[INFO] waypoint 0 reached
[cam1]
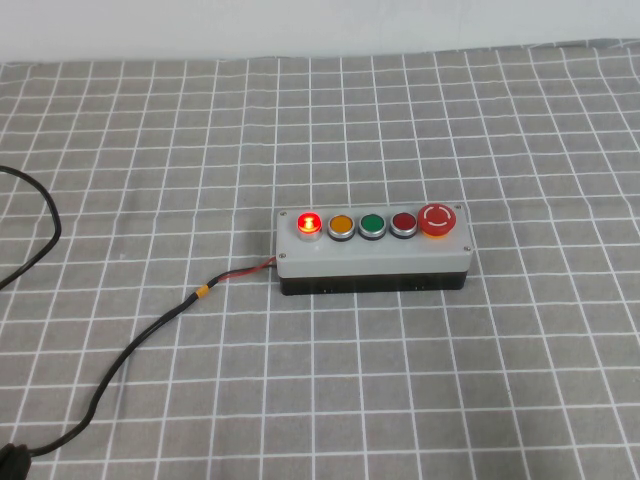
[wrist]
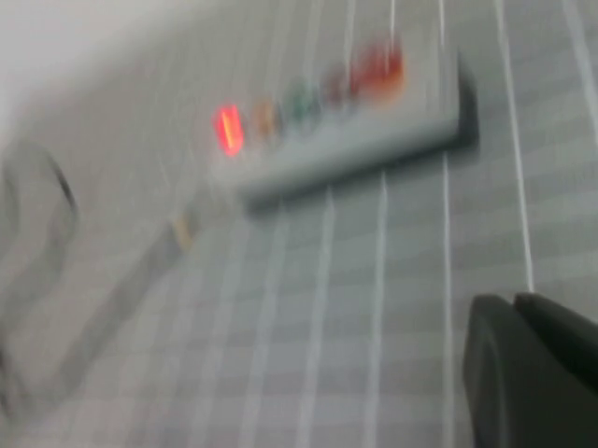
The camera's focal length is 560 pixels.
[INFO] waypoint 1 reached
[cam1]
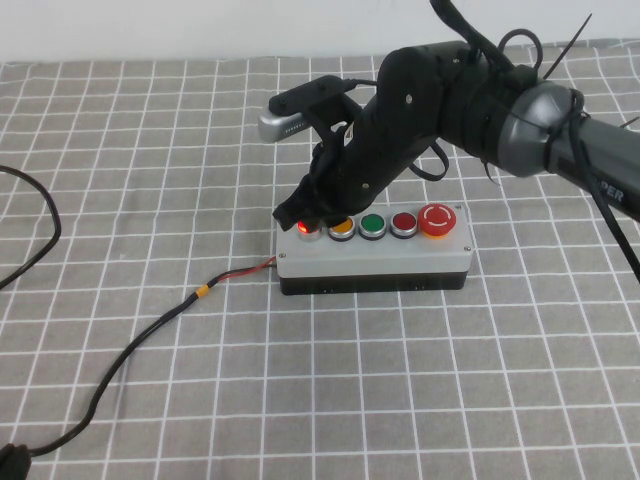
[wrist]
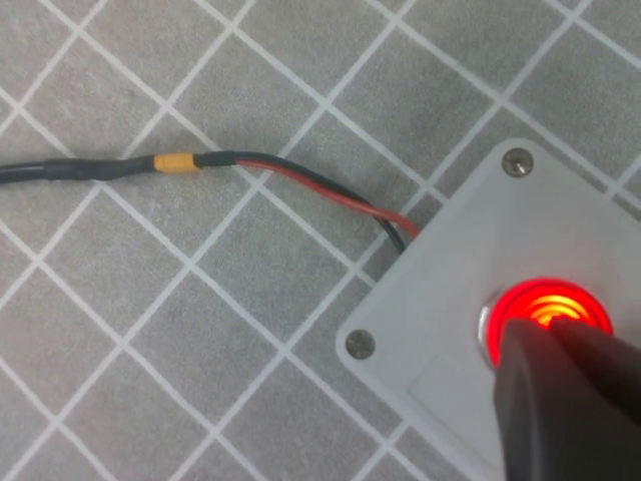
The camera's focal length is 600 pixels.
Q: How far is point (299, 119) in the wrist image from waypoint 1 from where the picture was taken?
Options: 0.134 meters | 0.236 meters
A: 0.236 meters
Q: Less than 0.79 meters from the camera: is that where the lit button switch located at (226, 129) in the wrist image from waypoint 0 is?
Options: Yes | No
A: Yes
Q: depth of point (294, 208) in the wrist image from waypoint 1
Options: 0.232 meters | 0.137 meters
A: 0.232 meters
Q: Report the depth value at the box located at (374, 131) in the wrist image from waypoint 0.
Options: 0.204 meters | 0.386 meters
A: 0.386 meters
